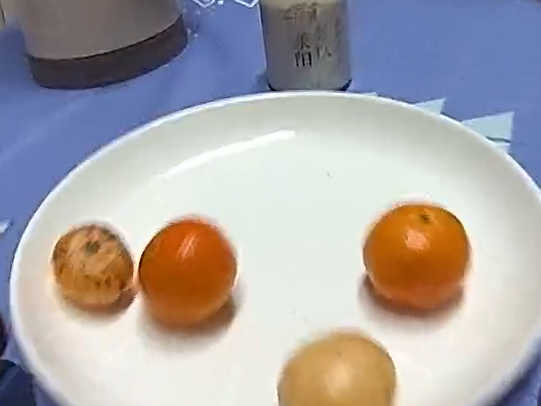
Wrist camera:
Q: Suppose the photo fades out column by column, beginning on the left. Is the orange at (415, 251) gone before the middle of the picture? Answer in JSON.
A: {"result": "no"}
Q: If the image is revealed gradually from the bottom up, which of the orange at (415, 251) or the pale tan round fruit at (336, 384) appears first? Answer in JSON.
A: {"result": "the pale tan round fruit"}
